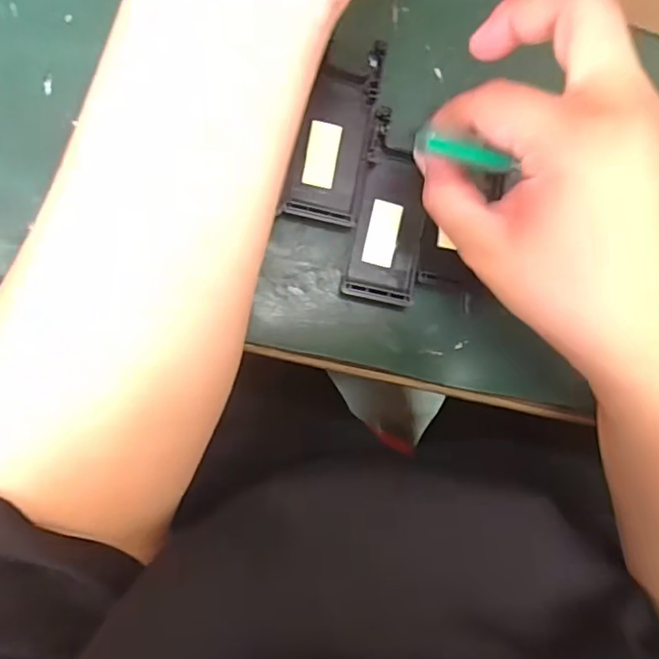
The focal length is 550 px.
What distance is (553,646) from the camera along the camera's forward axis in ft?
0.809

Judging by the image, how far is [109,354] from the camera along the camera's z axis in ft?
0.712

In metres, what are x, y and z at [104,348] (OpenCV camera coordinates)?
(-0.088, 0.007, 0.217)

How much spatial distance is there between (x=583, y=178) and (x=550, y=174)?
0.011m

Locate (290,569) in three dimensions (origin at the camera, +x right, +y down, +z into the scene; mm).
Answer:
(-20, 127, 291)

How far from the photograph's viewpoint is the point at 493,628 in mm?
261

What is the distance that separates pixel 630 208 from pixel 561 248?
27 millimetres

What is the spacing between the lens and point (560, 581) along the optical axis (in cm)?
28.5

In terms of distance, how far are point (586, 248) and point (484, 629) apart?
183 mm

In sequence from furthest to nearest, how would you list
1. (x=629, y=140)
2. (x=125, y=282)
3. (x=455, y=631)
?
(x=455, y=631) → (x=125, y=282) → (x=629, y=140)

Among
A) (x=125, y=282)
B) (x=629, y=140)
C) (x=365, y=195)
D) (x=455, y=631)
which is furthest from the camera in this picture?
(x=365, y=195)

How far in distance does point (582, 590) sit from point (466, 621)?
0.201 ft

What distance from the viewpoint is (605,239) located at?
0.199 metres

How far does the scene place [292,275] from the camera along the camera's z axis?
0.294m

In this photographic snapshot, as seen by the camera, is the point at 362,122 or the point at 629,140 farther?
the point at 362,122

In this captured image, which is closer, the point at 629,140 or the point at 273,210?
the point at 629,140

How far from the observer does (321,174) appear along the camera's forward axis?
298 millimetres

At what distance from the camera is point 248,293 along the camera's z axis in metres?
0.249

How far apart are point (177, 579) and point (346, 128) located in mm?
241

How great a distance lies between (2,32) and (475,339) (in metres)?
0.292

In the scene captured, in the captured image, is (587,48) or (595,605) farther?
(595,605)

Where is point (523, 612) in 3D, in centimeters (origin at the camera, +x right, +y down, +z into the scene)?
(9.4, 13.8, 26.9)

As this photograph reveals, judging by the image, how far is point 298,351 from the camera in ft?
0.967
